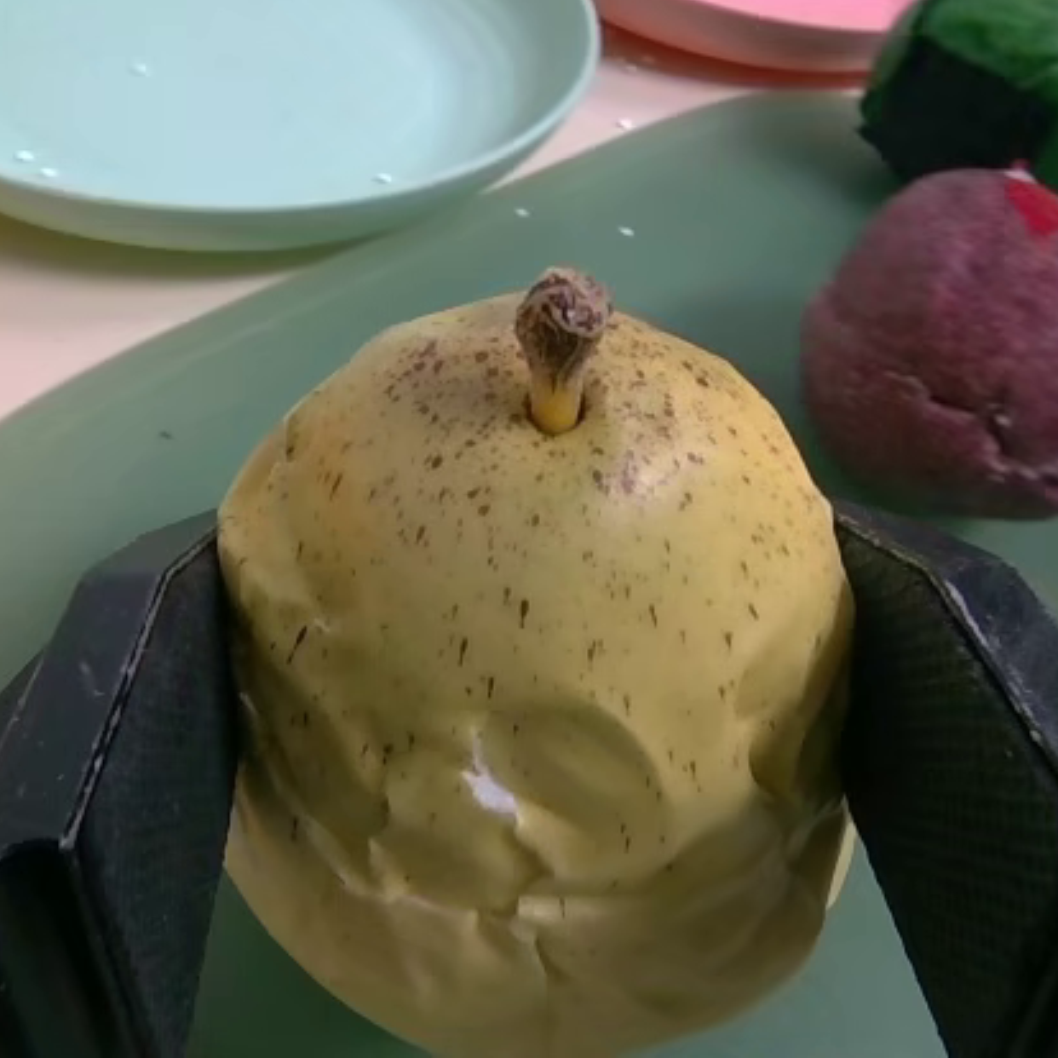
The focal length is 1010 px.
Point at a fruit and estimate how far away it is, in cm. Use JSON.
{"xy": [543, 599], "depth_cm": 7.3}
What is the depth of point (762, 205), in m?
0.245
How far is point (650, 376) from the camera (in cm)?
8.3
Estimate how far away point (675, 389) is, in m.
0.083
